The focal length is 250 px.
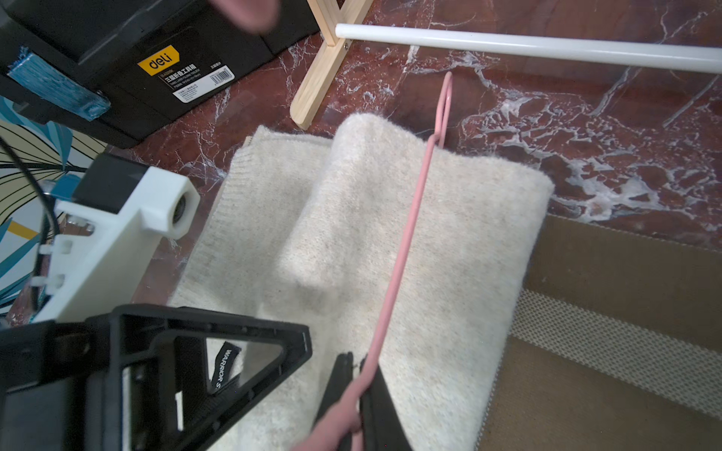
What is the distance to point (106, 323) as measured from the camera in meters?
0.106

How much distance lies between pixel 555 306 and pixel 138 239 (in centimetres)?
26.1

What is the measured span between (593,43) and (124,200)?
1.077 ft

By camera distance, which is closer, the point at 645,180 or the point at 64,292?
the point at 64,292

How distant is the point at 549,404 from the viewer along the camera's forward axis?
162mm

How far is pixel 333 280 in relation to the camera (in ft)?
0.515

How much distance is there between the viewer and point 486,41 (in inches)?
8.80

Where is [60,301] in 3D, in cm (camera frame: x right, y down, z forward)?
(-12.6, 3.2, 10.8)

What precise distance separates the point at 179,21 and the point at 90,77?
0.422 feet

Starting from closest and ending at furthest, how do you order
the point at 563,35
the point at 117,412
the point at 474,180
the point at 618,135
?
1. the point at 117,412
2. the point at 474,180
3. the point at 618,135
4. the point at 563,35

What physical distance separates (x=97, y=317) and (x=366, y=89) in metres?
0.276

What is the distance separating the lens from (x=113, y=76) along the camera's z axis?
0.306 m

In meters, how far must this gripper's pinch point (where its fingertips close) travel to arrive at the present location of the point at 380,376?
0.017

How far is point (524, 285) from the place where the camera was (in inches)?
7.16

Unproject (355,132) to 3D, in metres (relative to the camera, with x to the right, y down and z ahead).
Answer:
(0.000, -0.058, 0.176)

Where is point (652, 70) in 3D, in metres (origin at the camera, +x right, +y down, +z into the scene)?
(0.230, -0.109, 0.194)

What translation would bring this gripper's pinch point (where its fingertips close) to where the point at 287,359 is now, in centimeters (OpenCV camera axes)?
(-3.4, 1.4, 3.2)

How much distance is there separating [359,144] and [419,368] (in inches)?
5.81

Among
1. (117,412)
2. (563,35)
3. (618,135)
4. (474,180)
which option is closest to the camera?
(117,412)

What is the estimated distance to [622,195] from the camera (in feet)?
0.593

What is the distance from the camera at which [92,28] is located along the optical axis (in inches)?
10.37

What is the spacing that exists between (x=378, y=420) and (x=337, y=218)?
0.108m

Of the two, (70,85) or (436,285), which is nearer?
(436,285)

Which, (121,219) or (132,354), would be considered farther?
(121,219)

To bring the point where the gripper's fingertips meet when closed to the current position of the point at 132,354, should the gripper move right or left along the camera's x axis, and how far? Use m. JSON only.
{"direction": "left", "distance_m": 0.084}

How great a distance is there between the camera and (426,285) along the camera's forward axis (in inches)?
6.85

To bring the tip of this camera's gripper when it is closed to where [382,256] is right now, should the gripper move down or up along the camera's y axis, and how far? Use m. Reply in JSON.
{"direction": "up", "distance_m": 0.030}
